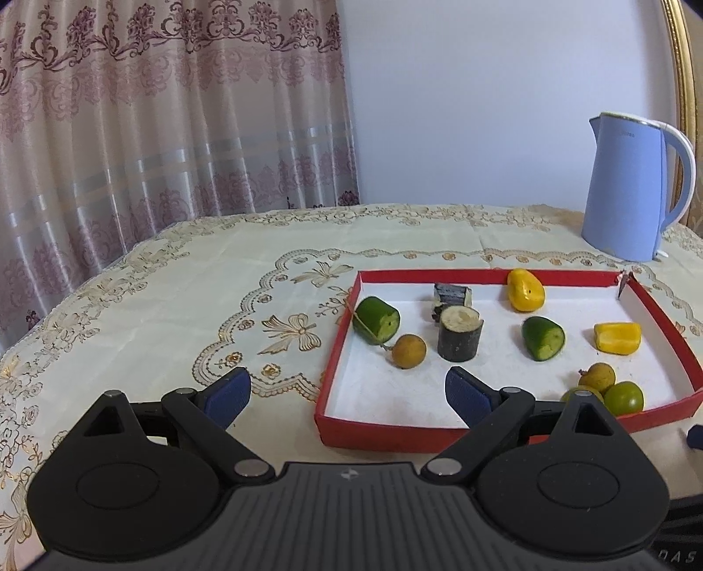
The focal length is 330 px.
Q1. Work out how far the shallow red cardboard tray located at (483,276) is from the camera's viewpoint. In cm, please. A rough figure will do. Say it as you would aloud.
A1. thirty-two centimetres

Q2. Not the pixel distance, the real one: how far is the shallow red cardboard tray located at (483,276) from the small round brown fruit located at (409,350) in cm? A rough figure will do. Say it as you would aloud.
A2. thirteen centimetres

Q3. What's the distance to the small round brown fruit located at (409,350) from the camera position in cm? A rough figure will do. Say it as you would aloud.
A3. twenty-four centimetres

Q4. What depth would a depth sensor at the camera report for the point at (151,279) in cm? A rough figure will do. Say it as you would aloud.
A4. forty-six centimetres

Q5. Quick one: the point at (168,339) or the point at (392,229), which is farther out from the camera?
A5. the point at (392,229)

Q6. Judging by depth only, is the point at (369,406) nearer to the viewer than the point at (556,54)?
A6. yep

